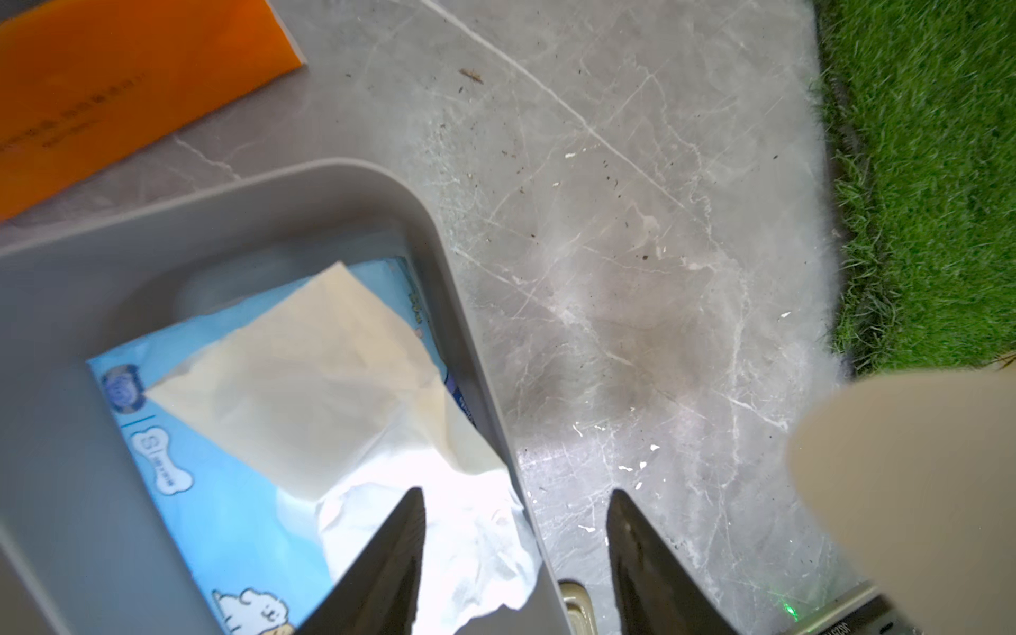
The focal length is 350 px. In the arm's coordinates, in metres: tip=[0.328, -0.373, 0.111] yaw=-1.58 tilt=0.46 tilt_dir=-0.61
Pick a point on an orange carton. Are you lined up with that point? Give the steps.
Orange carton: at (114, 71)
Spot straight below the gripper: (498, 482)
Gap right in the image ≈ -0.109 m
Gap up in the image ≈ 0.117 m
Image right, in the arm's axes = (cos(yaw), sin(yaw)) = (cos(-1.58), sin(-1.58)) = (-0.009, -1.000)
Image up, in the arm's axes = (-sin(yaw), cos(yaw)) = (1.000, -0.009)
Move = gap right · image right + gap up · image up = -0.109 · (-0.009, -1.000) + 0.117 · (1.000, -0.009) = (0.118, 0.108) m
New position = tip + move = (0.328, -0.373) + (0.118, 0.108) = (0.446, -0.265) m
Distance to move = √(0.118² + 0.108²) = 0.160 m
Lined up (within 0.02 m)? 0.160 ≥ 0.02, so no
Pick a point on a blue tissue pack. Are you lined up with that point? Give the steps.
Blue tissue pack: at (259, 570)
Spot straight below the gripper: (498, 482)
Gap right in the image ≈ -0.078 m
Gap up in the image ≈ -0.037 m
Image right, in the arm's axes = (cos(yaw), sin(yaw)) = (cos(-1.58), sin(-1.58)) = (-0.009, -1.000)
Image up, in the arm's axes = (-sin(yaw), cos(yaw)) = (1.000, -0.009)
Move = gap right · image right + gap up · image up = -0.078 · (-0.009, -1.000) + (-0.037) · (1.000, -0.009) = (-0.036, 0.078) m
New position = tip + move = (0.328, -0.373) + (-0.036, 0.078) = (0.292, -0.295) m
Distance to move = √((-0.036)² + 0.078²) = 0.086 m
Lined up (within 0.02 m)? 0.086 ≥ 0.02, so no
